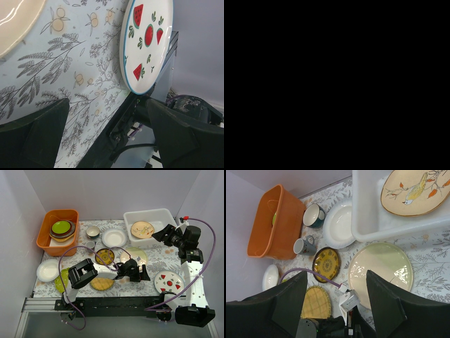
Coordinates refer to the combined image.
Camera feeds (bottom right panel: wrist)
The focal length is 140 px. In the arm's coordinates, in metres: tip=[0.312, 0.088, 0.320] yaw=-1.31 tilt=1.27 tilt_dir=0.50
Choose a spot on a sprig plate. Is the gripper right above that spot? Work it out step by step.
Sprig plate: pixel (413, 191)
Where the gripper would land: (406, 289)
Offset right in the picture ≈ 0.068 m
Offset up in the picture ≈ 0.281 m
Picture right, in the arm's axes = (cos(yaw), sin(yaw)) = (cos(-1.31), sin(-1.31)) = (0.258, -0.966)
Picture up, in the arm's axes = (-sin(yaw), cos(yaw)) = (0.966, 0.258)
Move = offset right * picture right + offset up * picture up = 0.068 * (0.258, -0.966) + 0.281 * (0.966, 0.258) = (0.289, 0.007) m
Goal = tip + move = (0.312, 0.088) + (0.289, 0.007) = (0.601, 0.095) m
Length of the move = sqrt(0.289^2 + 0.007^2) = 0.289 m
Lined up (within 0.02 m)? 0.289 >= 0.02, so no
